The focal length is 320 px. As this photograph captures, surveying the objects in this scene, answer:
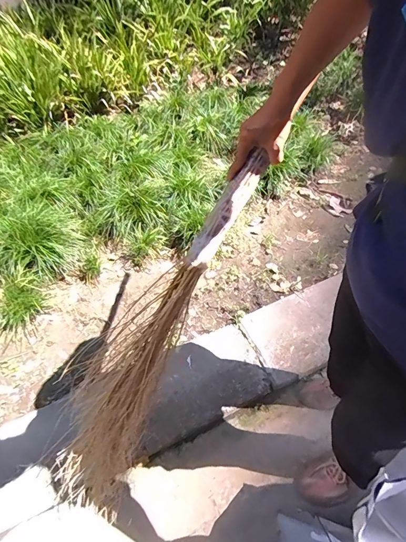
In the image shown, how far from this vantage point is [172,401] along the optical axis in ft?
3.834

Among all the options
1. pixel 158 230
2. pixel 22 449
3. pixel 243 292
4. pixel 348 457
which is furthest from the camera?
pixel 158 230

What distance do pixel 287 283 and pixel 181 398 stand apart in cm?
71.2

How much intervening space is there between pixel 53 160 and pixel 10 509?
6.270ft

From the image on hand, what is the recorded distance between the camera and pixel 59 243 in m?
1.593

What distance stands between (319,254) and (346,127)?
1.179 metres

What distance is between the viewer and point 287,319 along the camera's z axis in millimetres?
1365

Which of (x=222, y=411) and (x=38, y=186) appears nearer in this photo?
(x=222, y=411)

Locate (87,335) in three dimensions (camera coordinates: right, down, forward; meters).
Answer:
(-0.535, 0.297, 1.486)

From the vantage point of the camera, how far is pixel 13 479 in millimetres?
1042

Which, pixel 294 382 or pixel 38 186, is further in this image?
pixel 38 186

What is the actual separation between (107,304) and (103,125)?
1.643 metres

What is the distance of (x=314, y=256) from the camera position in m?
1.626

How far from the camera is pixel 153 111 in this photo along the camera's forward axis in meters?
2.556

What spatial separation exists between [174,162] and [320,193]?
92.8cm

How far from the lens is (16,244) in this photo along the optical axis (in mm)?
1511

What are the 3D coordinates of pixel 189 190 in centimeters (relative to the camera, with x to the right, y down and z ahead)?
(-7.7, -44.6, 177.9)

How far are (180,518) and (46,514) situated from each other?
1.421 feet

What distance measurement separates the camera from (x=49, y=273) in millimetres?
1568

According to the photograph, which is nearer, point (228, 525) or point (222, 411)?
point (228, 525)

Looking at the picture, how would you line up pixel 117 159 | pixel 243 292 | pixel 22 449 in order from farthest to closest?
pixel 117 159, pixel 243 292, pixel 22 449

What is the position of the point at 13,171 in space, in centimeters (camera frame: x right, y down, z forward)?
(-123.2, -64.4, 209.4)

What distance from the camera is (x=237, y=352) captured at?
130.2cm
